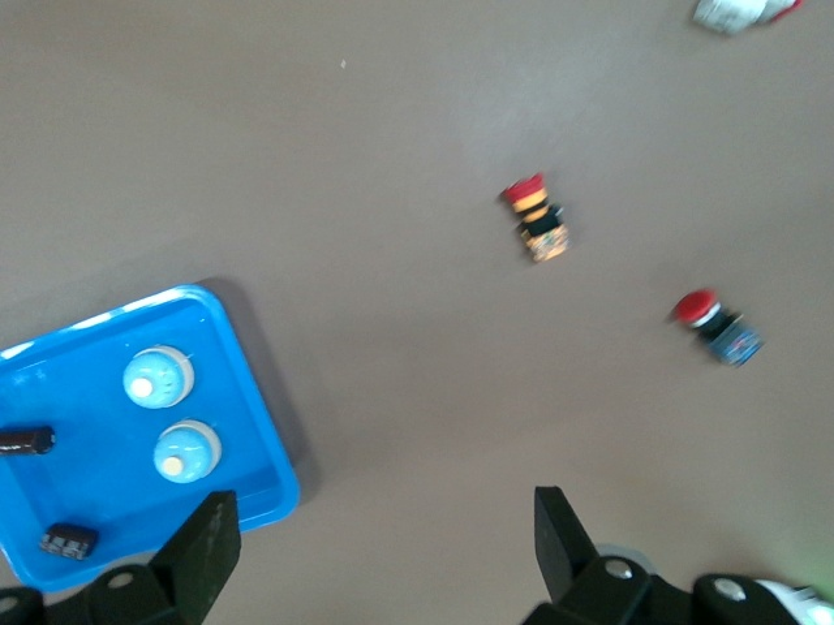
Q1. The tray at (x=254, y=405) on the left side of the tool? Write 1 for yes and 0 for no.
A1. 1

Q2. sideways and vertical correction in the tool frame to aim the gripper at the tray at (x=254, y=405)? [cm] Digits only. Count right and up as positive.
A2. -15.1, -7.0

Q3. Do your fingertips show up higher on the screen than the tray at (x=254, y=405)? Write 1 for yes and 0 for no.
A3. 0

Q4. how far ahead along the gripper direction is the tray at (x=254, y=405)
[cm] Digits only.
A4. 33.4

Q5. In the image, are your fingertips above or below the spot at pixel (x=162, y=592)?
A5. above

